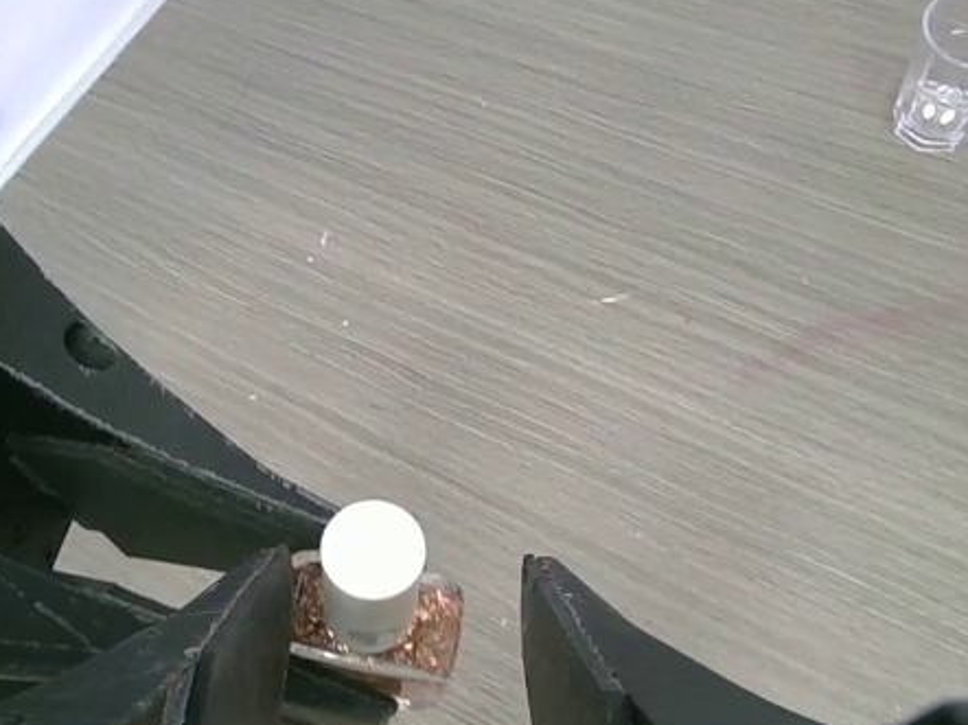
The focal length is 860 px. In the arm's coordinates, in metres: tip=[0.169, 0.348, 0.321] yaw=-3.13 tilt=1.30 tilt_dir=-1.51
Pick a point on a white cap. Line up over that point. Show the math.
White cap: at (375, 542)
Spot straight below the gripper: (398, 580)
Offset right in the image ≈ 0.001 m
Offset up in the image ≈ -0.001 m
Image right, in the arm's axes = (cos(yaw), sin(yaw)) = (cos(-3.13), sin(-3.13)) = (-1.000, -0.012)
Image up, in the arm's axes = (-sin(yaw), cos(yaw)) = (0.012, -1.000)
Move = offset right × image right + offset up × image up = 0.001 × (-1.000, -0.012) + (-0.001) × (0.012, -1.000) = (-0.001, 0.001) m
Target = tip + move = (0.169, 0.348) + (-0.001, 0.001) = (0.168, 0.349) m
Distance to move = √((-0.001)² + 0.001²) = 0.001 m
Lined up before the move (within 0.02 m)? 0.001 < 0.02, so yes
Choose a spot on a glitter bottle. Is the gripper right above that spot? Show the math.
Glitter bottle: at (379, 618)
Spot straight below the gripper: (398, 580)
Offset right in the image ≈ 0.000 m
Offset up in the image ≈ -0.010 m
Image right, in the arm's axes = (cos(yaw), sin(yaw)) = (cos(-3.13), sin(-3.13)) = (-1.000, -0.012)
Image up, in the arm's axes = (-sin(yaw), cos(yaw)) = (0.012, -1.000)
Move = offset right × image right + offset up × image up = 0.000 × (-1.000, -0.012) + (-0.010) × (0.012, -1.000) = (0.000, 0.010) m
Target = tip + move = (0.169, 0.348) + (0.000, 0.010) = (0.169, 0.358) m
Distance to move = √(0.000² + 0.010²) = 0.010 m
Lined up (within 0.02 m)? 0.010 < 0.02, so yes
